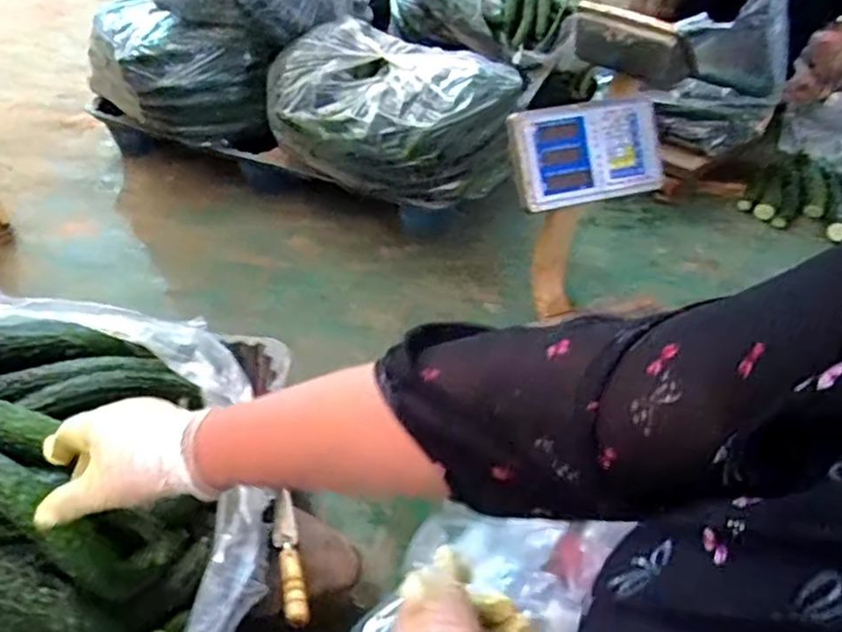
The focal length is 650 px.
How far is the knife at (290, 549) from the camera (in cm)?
77.6
